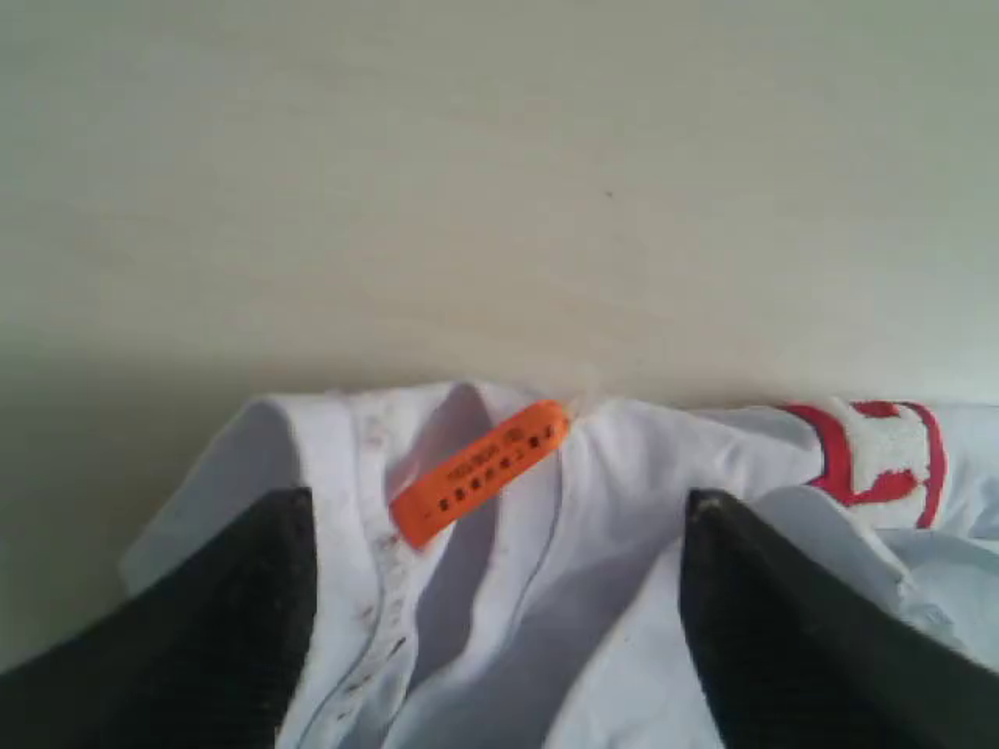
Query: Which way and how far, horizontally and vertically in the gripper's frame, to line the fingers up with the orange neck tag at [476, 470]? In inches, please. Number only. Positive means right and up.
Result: -0.3, -1.2
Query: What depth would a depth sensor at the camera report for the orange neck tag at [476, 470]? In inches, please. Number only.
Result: 7.8
